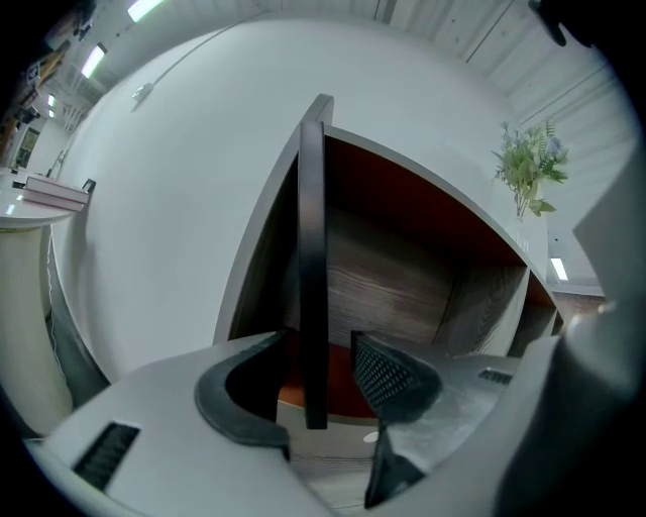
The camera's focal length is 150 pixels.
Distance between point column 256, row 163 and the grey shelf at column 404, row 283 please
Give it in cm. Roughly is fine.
~33 centimetres

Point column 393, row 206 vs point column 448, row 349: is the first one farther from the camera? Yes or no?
no

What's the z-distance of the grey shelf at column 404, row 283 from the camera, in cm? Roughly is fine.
~23 centimetres

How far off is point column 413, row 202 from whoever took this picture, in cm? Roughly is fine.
~13 centimetres

